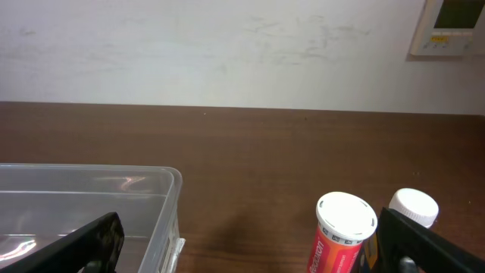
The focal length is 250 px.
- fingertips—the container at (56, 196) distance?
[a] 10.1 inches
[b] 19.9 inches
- a
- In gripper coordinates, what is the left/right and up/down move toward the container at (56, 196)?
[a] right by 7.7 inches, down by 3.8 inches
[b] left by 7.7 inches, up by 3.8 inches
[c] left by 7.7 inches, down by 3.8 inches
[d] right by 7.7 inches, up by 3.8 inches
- c
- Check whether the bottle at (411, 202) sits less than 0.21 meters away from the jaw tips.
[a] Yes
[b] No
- a
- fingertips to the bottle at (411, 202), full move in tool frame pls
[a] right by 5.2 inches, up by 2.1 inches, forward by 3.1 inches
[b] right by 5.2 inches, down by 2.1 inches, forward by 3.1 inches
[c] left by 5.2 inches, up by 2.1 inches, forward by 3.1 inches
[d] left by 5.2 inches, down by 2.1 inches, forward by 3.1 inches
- b
